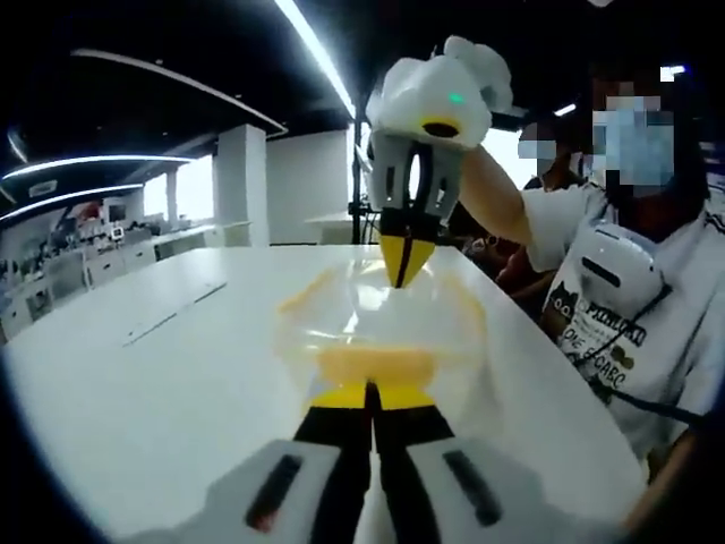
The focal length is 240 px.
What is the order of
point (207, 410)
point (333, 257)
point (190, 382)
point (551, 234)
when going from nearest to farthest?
point (207, 410) < point (190, 382) < point (551, 234) < point (333, 257)

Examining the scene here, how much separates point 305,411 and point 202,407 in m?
0.095

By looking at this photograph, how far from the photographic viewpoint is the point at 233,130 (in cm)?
342.8

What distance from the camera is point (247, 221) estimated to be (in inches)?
150.09

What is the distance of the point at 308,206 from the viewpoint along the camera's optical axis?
15.708ft

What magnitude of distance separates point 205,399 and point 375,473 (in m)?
0.156

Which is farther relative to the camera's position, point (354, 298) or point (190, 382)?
point (354, 298)

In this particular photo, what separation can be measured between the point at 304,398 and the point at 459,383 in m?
0.134

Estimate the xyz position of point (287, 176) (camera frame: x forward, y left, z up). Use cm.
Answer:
(464.5, 174.3, 201.9)

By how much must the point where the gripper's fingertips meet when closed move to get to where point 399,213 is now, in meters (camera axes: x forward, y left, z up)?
(0.065, -0.028, 0.097)

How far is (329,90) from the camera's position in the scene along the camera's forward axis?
9.705ft

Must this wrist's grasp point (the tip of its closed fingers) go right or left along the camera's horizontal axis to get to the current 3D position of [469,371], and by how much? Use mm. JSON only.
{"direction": "right", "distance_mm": 98}

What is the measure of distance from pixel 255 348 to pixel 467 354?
23.2 centimetres

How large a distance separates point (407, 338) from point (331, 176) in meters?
4.849

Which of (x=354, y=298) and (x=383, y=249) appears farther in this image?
(x=354, y=298)

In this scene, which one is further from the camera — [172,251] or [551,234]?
[172,251]

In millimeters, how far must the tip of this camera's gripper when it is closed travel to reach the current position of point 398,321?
186

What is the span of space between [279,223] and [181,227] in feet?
7.498

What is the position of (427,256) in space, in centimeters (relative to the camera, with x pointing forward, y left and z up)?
(20.0, -5.0, 1.2)

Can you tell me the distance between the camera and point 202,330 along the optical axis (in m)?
0.268

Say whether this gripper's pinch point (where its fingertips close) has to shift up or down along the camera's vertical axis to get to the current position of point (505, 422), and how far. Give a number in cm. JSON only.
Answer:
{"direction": "down", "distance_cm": 6.3}

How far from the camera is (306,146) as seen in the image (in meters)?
4.478

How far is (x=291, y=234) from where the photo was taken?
4959 mm

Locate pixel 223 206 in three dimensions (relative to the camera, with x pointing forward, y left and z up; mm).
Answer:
(3875, 2780, 1222)

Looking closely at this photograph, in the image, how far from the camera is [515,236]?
350 mm

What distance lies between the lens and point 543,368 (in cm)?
17.8

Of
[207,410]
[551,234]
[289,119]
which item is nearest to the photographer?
[207,410]
